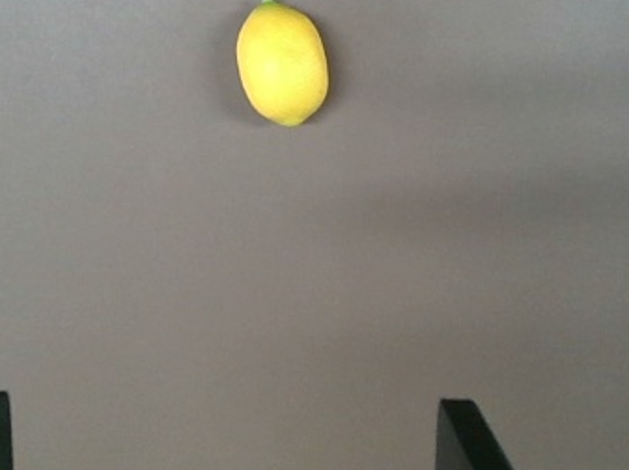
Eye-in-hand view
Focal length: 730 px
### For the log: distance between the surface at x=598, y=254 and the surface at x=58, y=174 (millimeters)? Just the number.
431

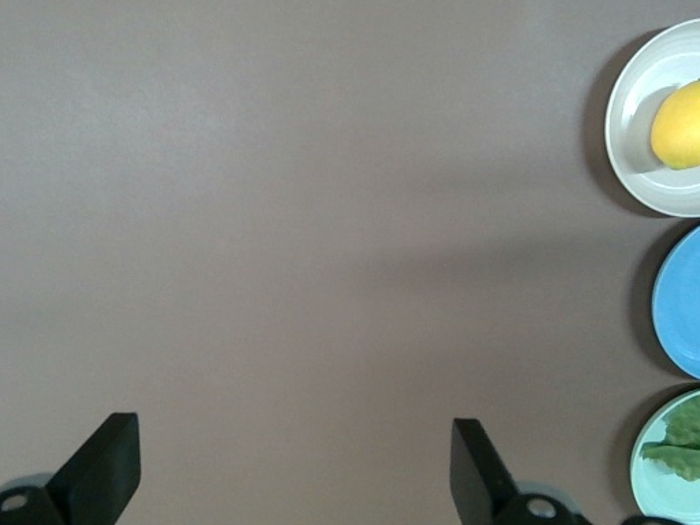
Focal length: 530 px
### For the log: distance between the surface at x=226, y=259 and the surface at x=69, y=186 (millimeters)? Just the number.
178

